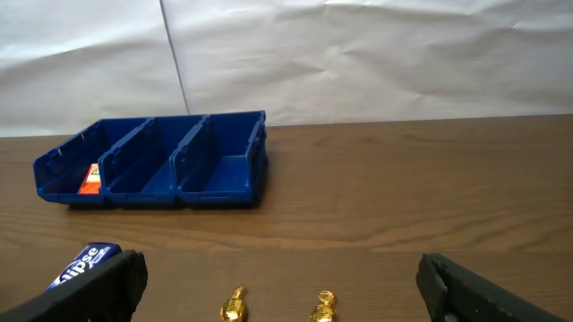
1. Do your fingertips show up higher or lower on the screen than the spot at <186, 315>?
higher
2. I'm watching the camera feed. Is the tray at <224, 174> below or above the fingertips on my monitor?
above
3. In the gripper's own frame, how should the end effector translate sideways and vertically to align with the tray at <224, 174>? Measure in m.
0.103 metres to the left and 0.163 metres down
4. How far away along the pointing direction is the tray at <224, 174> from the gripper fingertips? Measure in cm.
32.7 centimetres
